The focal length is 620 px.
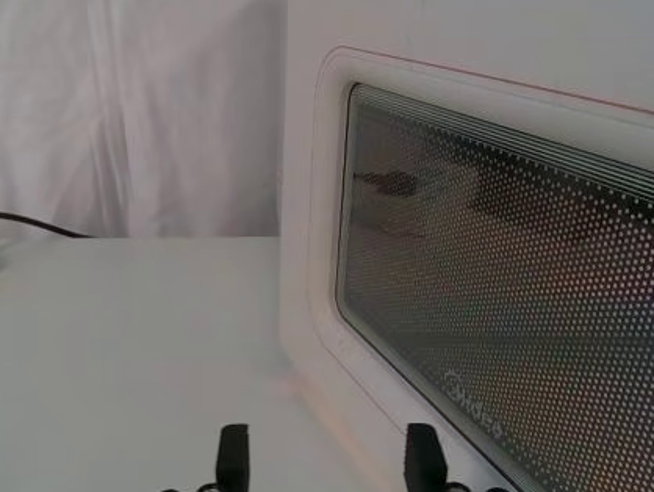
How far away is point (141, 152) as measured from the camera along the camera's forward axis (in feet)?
2.12

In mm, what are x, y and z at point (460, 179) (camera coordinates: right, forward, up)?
(50, 238, 25)

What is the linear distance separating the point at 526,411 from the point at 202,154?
50.0cm

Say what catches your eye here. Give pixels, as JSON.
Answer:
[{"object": "dotted glass window", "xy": [568, 329]}]

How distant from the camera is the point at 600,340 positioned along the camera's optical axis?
19.2 cm

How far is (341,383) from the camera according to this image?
13.53 inches

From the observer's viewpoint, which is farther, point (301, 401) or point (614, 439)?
point (301, 401)

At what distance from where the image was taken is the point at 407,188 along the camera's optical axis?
27.0 centimetres

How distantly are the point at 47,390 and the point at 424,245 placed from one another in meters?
0.26

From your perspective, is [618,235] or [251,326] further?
[251,326]

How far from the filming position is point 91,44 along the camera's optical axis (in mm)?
599

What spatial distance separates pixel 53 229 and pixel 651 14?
0.62m

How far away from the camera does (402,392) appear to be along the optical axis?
0.29 meters

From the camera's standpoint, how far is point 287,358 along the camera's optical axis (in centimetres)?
42.5

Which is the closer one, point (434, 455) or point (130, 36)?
point (434, 455)

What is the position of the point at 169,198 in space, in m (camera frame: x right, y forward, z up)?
(-0.171, 0.667, 0.052)

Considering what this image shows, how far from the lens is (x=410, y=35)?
24.1 centimetres

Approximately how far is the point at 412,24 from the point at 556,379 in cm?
14.0
